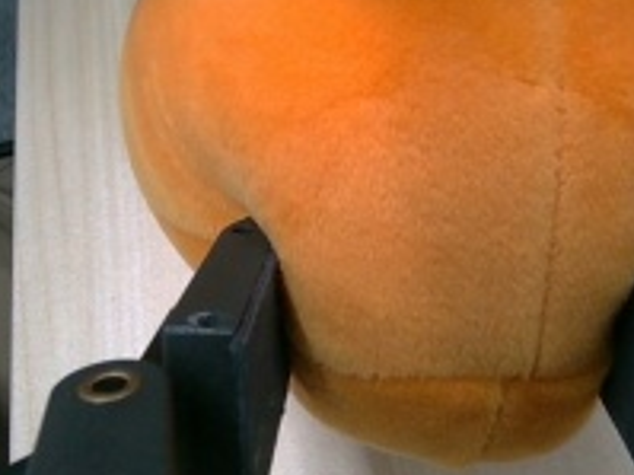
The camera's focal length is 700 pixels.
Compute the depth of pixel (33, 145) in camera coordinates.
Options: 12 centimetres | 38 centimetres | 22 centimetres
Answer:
22 centimetres
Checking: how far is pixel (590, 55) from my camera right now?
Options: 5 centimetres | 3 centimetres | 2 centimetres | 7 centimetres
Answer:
7 centimetres
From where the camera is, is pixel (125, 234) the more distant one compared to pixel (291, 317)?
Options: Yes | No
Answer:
Yes
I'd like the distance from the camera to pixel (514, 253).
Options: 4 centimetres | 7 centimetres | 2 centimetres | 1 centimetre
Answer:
7 centimetres
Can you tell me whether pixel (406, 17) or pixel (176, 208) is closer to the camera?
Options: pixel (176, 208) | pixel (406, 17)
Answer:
pixel (406, 17)
